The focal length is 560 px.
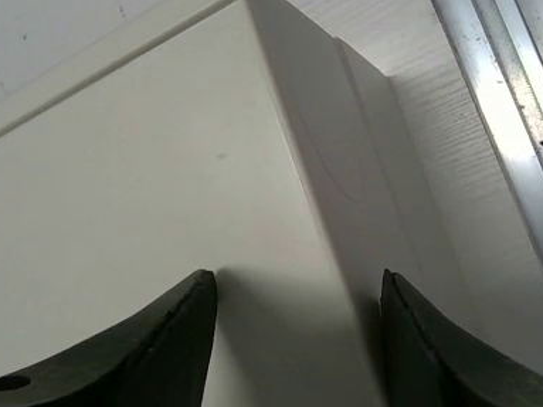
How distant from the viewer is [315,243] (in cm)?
13.8

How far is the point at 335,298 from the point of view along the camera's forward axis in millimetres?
137

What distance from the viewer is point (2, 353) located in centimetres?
18.3

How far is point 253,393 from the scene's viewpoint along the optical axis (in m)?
0.147

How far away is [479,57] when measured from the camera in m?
0.284

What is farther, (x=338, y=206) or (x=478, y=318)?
(x=478, y=318)

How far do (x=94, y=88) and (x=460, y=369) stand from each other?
12.9cm

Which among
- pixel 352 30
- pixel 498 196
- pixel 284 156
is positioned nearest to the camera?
pixel 284 156

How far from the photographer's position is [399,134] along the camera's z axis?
0.259 m

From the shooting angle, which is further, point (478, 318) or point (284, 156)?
point (478, 318)

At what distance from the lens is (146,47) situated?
6.14 inches

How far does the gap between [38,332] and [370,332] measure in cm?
10.4

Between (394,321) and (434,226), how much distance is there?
0.151 metres

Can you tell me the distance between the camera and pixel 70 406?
6.4 cm

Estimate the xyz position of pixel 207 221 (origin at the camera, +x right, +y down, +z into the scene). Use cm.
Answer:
(-1.7, 0.5, 15.1)

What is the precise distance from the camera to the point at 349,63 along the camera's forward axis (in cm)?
22.2

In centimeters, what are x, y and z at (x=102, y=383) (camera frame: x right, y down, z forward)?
(-2.3, 2.4, 7.6)

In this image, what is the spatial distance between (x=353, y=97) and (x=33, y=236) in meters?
0.120

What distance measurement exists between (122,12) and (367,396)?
30.2cm

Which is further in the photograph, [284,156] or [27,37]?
[27,37]

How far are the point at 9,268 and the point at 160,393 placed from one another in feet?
0.348

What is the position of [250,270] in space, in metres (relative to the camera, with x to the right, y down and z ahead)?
(-0.005, 0.017, 0.146)

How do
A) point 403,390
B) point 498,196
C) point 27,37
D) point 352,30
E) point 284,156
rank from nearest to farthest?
point 403,390 → point 284,156 → point 498,196 → point 352,30 → point 27,37
